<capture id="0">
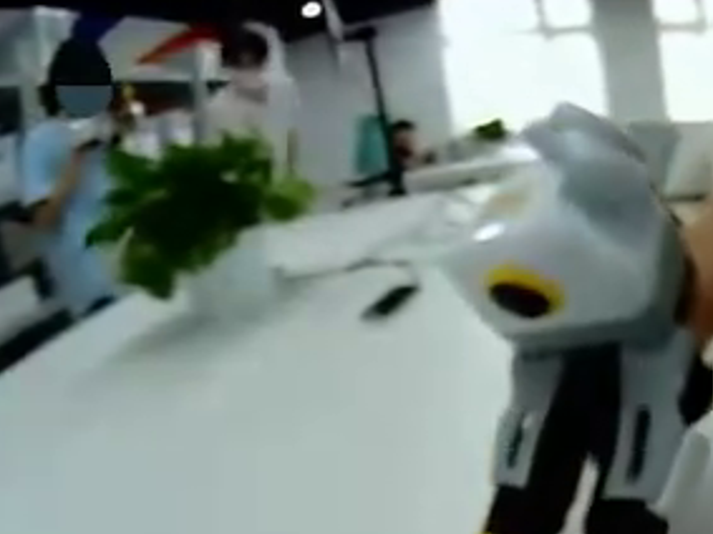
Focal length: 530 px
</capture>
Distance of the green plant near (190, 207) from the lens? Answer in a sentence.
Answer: The camera is separated from the green plant near (190, 207) by 753 mm.
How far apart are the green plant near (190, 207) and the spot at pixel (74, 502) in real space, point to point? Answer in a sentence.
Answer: Measured point to point, the green plant near (190, 207) and the spot at pixel (74, 502) are 460 mm apart.
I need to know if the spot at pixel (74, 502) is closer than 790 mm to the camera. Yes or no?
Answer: Yes
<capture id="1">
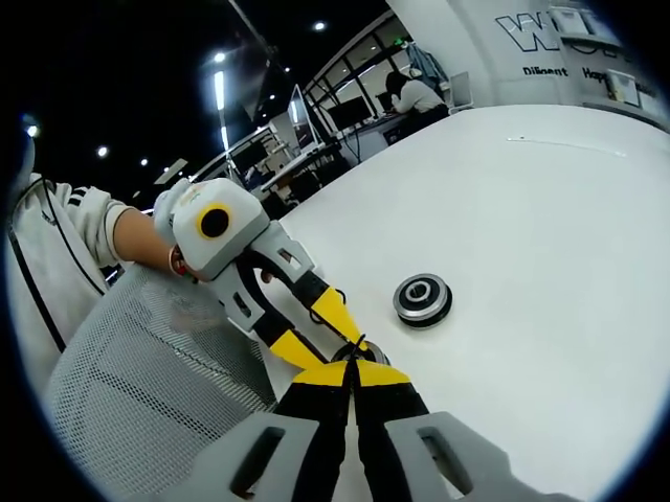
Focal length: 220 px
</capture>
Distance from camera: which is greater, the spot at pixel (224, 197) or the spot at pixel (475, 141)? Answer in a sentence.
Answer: As for the spot at pixel (224, 197) and the spot at pixel (475, 141), the farther away is the spot at pixel (475, 141).
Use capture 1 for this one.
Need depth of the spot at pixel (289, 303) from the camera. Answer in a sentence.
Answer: The spot at pixel (289, 303) appears at a camera distance of 265 mm.
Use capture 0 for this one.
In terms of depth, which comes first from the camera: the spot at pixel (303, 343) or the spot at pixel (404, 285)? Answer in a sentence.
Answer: Checking the spot at pixel (303, 343) against the spot at pixel (404, 285), the one with less depth is the spot at pixel (303, 343).
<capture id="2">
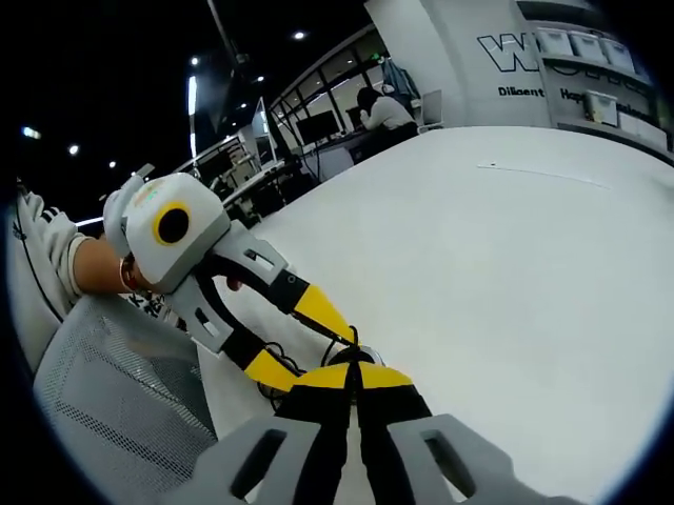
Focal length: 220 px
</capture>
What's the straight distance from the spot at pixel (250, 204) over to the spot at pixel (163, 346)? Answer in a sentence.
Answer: The straight-line distance between the spot at pixel (250, 204) and the spot at pixel (163, 346) is 3845 mm.
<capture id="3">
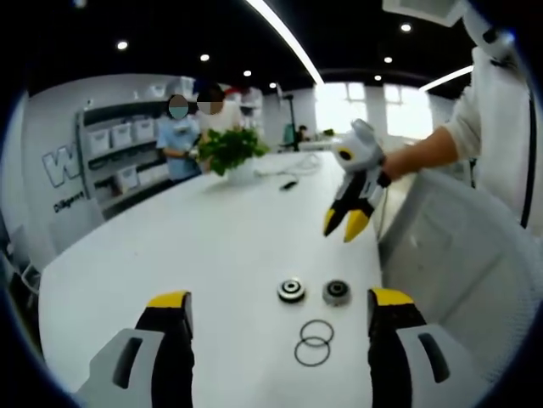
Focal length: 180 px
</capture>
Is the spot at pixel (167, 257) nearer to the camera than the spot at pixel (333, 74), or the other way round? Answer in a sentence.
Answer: Of the spot at pixel (333, 74) and the spot at pixel (167, 257), the lower depth value goes to the spot at pixel (167, 257).
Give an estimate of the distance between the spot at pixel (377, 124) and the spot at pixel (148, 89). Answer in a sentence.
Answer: The estimated distance from the spot at pixel (148, 89) to the spot at pixel (377, 124) is 5181 mm.
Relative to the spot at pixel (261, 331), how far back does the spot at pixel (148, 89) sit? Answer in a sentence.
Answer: The depth gap between the spot at pixel (261, 331) and the farther spot at pixel (148, 89) is 1335 mm.
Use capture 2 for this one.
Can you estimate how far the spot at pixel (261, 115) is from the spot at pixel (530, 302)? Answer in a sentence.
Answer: Between the spot at pixel (530, 302) and the spot at pixel (261, 115), the distance is 873 mm.
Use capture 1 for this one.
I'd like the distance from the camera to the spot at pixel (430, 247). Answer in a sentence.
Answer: The distance between the lens and the spot at pixel (430, 247) is 217 mm.
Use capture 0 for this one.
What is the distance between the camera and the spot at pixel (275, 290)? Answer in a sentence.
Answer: Relative to the camera, the spot at pixel (275, 290) sits at a depth of 944 mm.
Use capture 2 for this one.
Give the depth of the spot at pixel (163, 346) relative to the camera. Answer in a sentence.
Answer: The spot at pixel (163, 346) appears at a camera distance of 211 mm.
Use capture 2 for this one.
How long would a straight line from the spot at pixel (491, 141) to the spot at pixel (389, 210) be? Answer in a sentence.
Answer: Going straight from the spot at pixel (491, 141) to the spot at pixel (389, 210) covers 479 mm.
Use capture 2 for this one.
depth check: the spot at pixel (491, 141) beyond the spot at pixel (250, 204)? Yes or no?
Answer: No
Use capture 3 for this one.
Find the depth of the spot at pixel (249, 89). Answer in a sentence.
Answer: The estimated depth of the spot at pixel (249, 89) from the camera is 3857 mm.
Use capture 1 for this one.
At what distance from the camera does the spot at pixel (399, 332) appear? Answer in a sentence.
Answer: The spot at pixel (399, 332) is at a depth of 160 mm.
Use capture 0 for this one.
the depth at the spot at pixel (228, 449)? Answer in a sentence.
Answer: The spot at pixel (228, 449) appears at a camera distance of 418 mm.
